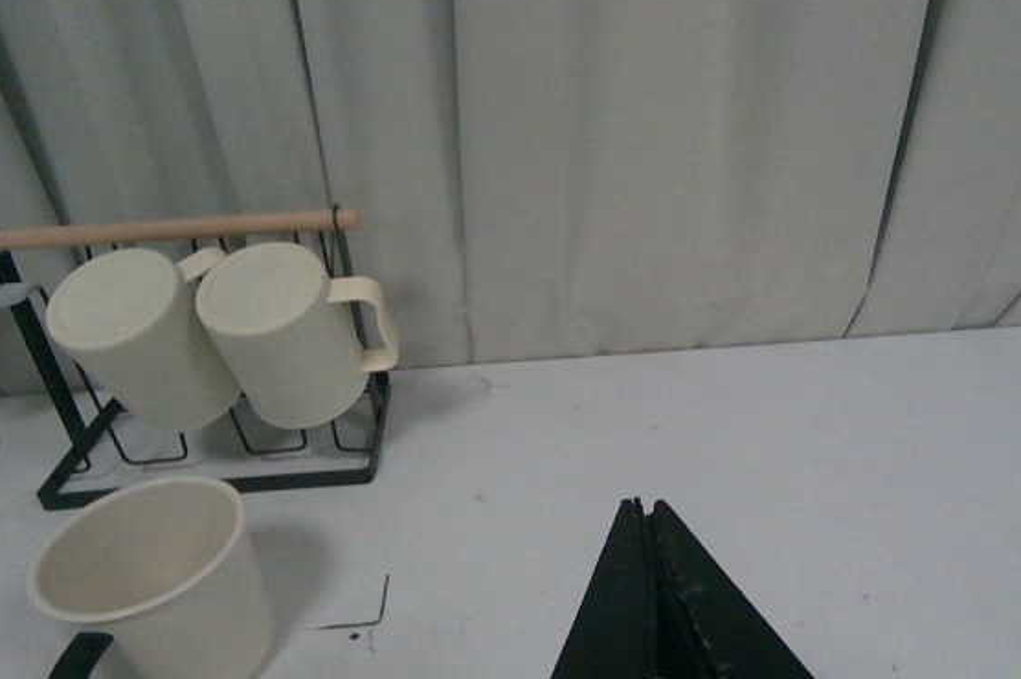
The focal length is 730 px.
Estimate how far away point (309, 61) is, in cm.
46.3
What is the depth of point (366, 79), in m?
0.478
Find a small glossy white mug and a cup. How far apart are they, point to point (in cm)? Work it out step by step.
Small glossy white mug: at (120, 314), depth ≈ 40.5 cm
Cup: at (153, 580), depth ≈ 39.5 cm
Difference in the image plane ≈ 14.7 cm
Depth difference = 40.5 − 39.5 = 1.0 cm
Total distance = √(difference in the image plane² + depth difference²) = √(14.7² + 1.0²) = 14.7 cm
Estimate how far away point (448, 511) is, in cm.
48.5
